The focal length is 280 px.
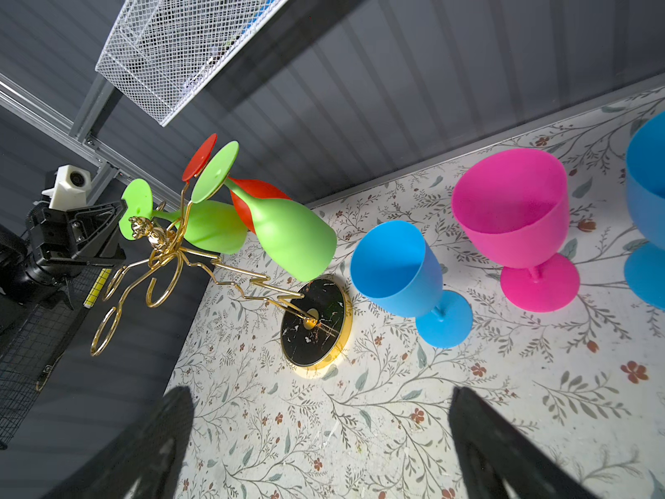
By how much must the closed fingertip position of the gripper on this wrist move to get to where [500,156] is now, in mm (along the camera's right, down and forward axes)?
(158, -128, 164)

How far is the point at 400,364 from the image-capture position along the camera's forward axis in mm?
395

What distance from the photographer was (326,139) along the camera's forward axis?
579 millimetres

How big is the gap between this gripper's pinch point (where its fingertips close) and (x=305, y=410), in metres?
0.410

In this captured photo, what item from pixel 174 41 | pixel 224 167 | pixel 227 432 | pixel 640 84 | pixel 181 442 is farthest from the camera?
pixel 227 432

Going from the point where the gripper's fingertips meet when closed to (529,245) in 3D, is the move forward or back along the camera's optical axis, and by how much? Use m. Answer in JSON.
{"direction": "forward", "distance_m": 0.135}

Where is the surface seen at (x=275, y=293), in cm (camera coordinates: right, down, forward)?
(-13.3, 9.4, 64.4)

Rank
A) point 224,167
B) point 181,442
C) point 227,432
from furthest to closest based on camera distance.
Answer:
point 227,432, point 224,167, point 181,442

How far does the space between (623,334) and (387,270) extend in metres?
0.226

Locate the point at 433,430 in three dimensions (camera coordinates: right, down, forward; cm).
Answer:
(11.8, 19.8, 33.7)

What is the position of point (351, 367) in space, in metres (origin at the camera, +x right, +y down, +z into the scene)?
(0.028, 0.171, 0.439)

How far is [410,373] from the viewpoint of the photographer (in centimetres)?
38.2

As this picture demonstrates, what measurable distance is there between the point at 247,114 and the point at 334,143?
187 millimetres

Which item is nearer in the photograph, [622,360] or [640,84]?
[622,360]

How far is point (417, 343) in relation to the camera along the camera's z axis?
39.5 cm

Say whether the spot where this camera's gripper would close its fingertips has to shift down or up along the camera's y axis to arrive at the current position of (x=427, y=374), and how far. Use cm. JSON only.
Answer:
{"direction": "down", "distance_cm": 10.2}

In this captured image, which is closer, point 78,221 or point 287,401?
point 78,221

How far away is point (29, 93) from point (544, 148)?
105.7cm

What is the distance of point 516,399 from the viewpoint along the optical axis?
30.5cm

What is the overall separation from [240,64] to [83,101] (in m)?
0.436

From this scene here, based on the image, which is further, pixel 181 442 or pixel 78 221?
pixel 78 221

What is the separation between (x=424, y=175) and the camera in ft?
1.741

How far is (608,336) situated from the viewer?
286 millimetres

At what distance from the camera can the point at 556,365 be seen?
29.9 cm

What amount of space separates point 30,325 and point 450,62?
3.095ft

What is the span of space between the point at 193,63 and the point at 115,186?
1.903ft

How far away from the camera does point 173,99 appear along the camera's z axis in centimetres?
39.8
